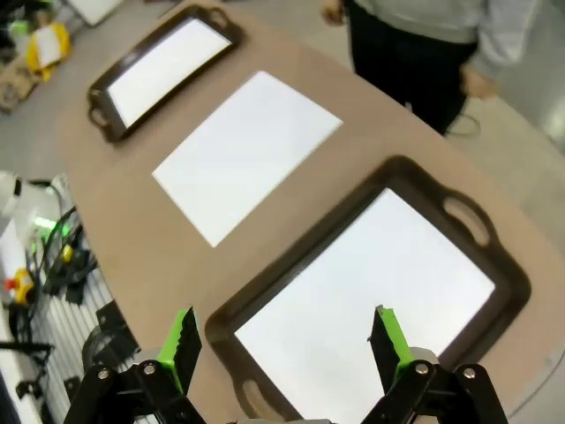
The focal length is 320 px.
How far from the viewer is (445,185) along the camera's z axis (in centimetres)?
43.6

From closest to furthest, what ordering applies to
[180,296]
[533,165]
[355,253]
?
[355,253] → [180,296] → [533,165]

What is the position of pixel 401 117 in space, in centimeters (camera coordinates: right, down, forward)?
(19.2, -17.3, 48.7)

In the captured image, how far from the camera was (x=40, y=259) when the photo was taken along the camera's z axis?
2.350ft

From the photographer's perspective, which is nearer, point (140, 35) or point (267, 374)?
point (267, 374)

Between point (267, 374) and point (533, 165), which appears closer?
point (267, 374)

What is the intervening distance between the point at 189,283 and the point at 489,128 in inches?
62.36

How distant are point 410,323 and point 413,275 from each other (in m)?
0.066

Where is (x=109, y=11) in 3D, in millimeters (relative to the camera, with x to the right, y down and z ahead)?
(-1980, -2365, 2641)

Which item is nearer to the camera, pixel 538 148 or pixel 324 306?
pixel 324 306

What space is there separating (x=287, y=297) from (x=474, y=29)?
1.961 ft

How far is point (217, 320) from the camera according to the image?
0.440 m

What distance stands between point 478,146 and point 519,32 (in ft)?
3.517

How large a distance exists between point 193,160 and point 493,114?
1.572 metres

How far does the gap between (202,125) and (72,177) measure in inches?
14.20

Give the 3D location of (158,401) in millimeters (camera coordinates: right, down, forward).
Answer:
(-37, 52, 77)

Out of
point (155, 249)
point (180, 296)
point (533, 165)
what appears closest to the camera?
point (180, 296)

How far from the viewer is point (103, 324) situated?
0.635 m

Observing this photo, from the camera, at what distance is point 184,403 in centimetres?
7.8

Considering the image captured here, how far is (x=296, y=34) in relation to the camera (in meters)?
1.821

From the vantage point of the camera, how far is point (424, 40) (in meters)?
0.539

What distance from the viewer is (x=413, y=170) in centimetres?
43.1

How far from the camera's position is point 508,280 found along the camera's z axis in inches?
14.29
